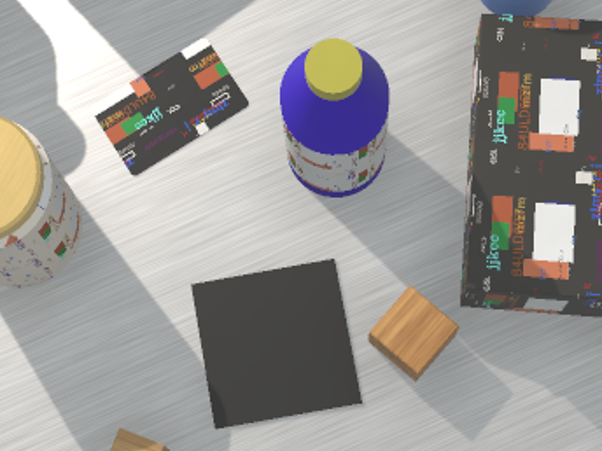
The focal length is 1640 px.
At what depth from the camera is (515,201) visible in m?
0.943

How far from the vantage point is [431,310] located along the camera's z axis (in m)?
0.952

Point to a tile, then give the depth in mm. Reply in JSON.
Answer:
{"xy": [275, 343], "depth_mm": 985}

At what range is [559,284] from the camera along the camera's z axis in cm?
93.2

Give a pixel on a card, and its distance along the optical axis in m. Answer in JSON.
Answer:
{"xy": [168, 107], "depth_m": 1.021}

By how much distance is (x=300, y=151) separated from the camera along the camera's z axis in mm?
929

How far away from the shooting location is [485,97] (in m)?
0.958

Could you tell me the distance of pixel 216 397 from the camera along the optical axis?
0.979 meters

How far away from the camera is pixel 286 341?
98.5cm
